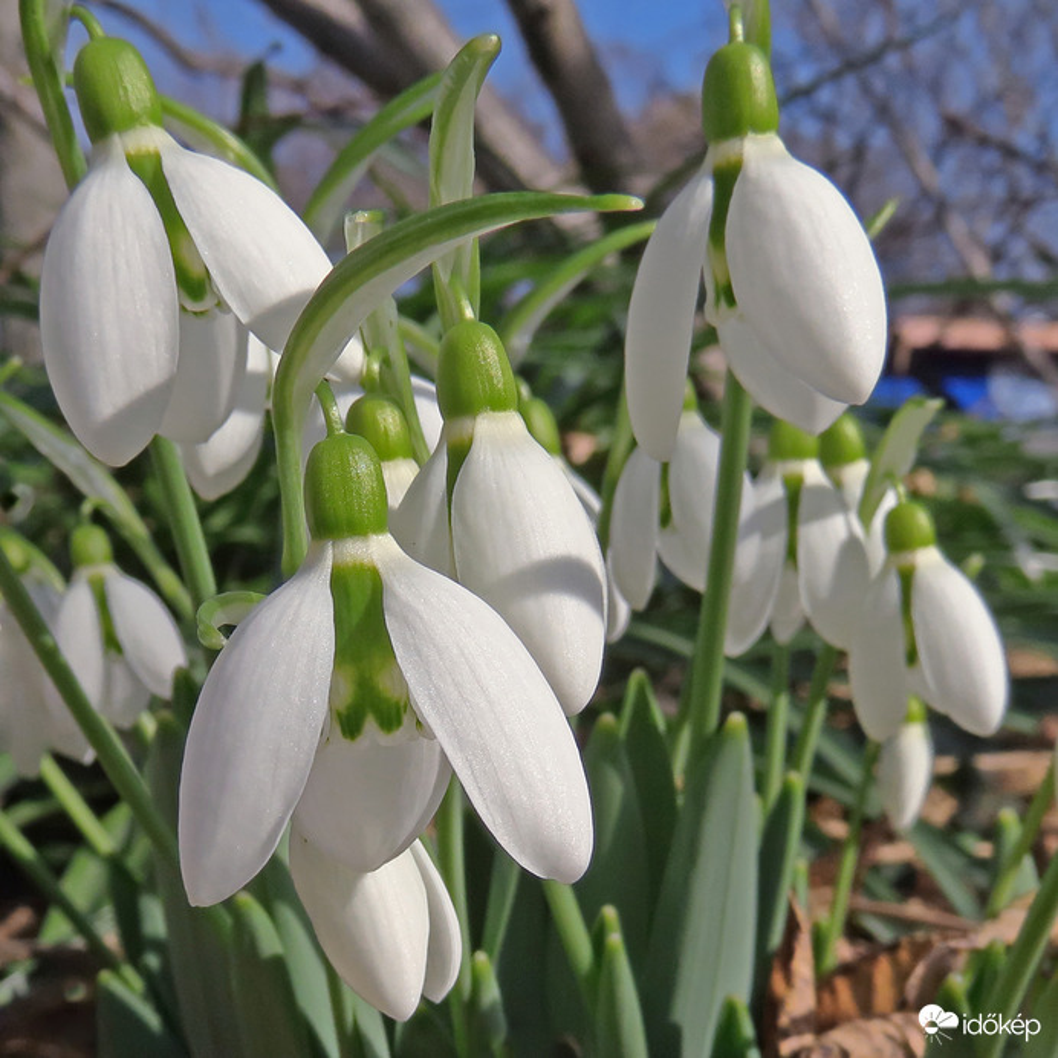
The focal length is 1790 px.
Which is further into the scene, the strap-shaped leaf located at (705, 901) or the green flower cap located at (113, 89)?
the strap-shaped leaf
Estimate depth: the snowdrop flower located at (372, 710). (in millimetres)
about 112 mm
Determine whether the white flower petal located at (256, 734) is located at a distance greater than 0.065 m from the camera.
yes
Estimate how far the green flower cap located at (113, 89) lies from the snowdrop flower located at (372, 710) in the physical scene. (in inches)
about 1.9 in
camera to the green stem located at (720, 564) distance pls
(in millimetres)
about 154 mm
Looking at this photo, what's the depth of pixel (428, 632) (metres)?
about 0.108 m
